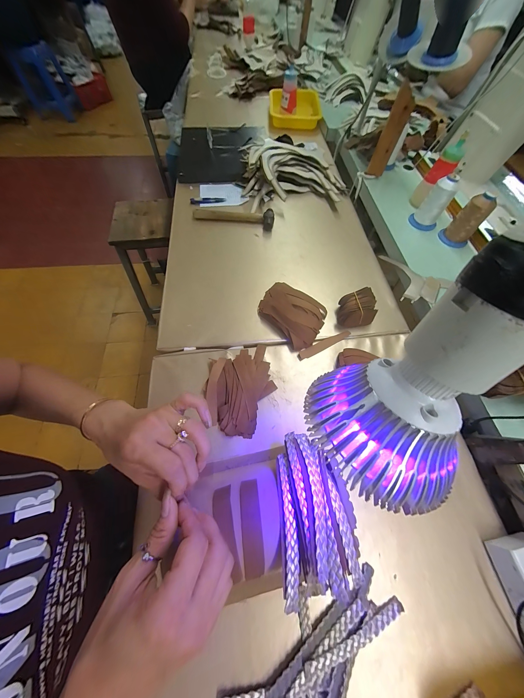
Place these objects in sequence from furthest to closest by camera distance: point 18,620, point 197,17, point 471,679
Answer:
point 197,17, point 471,679, point 18,620

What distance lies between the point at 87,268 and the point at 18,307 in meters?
0.43

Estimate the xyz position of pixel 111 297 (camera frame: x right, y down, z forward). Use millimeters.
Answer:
(-857, -290, 1298)

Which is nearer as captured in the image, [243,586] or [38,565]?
[38,565]

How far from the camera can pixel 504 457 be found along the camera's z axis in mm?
332

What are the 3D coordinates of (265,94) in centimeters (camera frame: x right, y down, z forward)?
(1.2, -98.4, 88.1)

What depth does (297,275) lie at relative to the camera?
540 millimetres

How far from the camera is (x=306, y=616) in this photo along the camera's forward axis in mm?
282

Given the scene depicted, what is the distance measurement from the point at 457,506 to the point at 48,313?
1.81 meters

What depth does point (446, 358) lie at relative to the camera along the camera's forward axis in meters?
0.09

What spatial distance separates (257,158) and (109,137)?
6.164ft

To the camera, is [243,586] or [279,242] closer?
[243,586]

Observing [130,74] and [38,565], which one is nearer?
[38,565]

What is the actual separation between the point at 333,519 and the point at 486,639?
29.0 cm

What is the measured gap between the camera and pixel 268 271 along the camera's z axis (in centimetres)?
53.8

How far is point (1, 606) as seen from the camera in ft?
0.50

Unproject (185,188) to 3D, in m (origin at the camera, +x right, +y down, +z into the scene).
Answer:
(-0.220, -0.465, 0.661)

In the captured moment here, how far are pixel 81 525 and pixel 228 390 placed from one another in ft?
0.76

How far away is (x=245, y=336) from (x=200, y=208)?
1.376ft

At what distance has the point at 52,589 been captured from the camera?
0.607 ft

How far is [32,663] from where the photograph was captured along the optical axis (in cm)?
15.9

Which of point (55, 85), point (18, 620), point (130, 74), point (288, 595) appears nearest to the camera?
point (18, 620)

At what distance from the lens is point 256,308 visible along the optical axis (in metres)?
0.49
